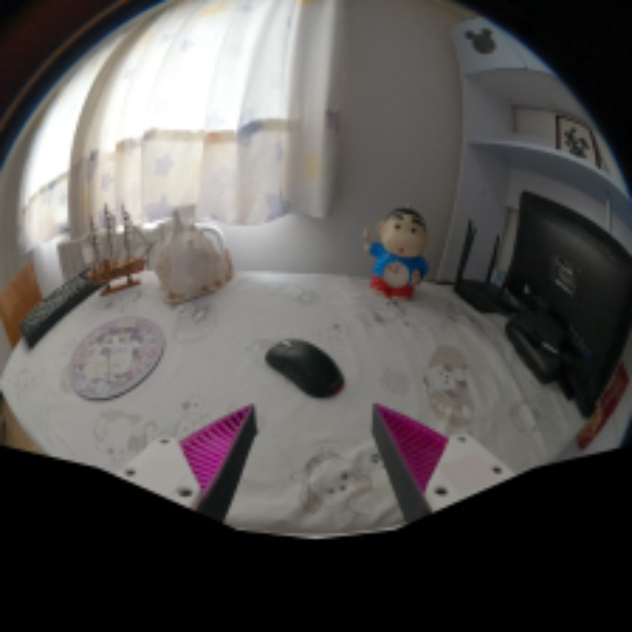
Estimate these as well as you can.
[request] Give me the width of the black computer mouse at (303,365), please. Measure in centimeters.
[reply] The real-world width of the black computer mouse at (303,365) is close to 6.0 centimeters.
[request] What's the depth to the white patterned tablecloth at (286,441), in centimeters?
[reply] Relative to the camera, the white patterned tablecloth at (286,441) sits at a depth of 26.2 centimeters.
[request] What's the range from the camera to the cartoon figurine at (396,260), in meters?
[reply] The camera sees the cartoon figurine at (396,260) at a depth of 0.543 meters.
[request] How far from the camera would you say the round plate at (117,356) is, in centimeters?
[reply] Seen from the camera, the round plate at (117,356) lies at a depth of 31.4 centimeters.
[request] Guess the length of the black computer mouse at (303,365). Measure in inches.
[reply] The overall length of the black computer mouse at (303,365) works out to 4.4 inches.
